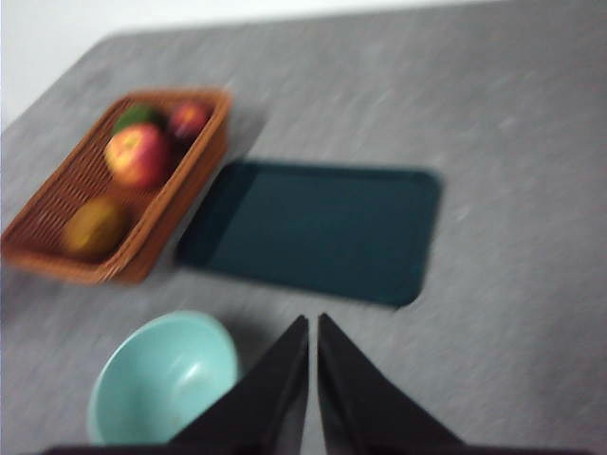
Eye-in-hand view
Looking at the gripper, is the bowl near (175,365) off to its left or its right?
Left.
vertical gripper-frame offset to the bowl near (175,365)? Round it.
Down: 7 inches.
